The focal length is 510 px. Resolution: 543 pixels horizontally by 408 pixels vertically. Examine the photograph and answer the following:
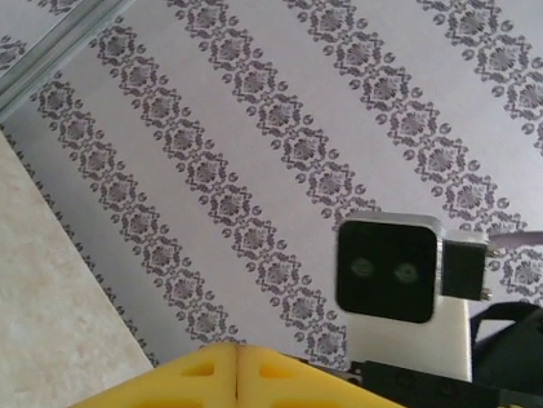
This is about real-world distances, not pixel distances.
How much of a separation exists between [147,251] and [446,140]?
45.3 cm

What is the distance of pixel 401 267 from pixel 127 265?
0.627 meters

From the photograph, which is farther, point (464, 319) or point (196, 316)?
point (196, 316)

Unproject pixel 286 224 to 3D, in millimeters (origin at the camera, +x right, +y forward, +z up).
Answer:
(21, 723, -28)

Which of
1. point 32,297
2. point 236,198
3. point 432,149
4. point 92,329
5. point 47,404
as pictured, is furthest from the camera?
point 236,198

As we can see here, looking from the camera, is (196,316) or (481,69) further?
(196,316)

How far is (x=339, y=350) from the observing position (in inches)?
28.34

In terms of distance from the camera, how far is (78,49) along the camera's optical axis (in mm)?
761

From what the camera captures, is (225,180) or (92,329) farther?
(225,180)

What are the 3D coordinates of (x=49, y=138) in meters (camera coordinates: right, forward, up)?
(-0.353, 0.780, 0.103)

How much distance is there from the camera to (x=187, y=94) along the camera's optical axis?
0.737m

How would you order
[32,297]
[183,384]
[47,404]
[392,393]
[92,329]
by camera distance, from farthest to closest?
[92,329], [32,297], [47,404], [392,393], [183,384]

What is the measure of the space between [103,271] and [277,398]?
2.473ft

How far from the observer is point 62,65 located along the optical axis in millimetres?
767

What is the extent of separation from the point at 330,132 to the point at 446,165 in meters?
0.158

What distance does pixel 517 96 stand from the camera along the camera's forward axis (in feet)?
2.169

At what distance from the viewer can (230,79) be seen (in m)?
0.724

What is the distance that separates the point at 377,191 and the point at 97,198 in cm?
41.9

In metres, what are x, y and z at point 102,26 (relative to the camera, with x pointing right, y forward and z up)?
(-0.259, 0.750, 0.272)

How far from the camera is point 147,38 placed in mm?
741

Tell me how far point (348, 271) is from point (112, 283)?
62.9cm

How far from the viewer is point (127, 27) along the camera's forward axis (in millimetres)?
745

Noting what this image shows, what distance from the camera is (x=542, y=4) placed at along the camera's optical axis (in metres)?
0.648
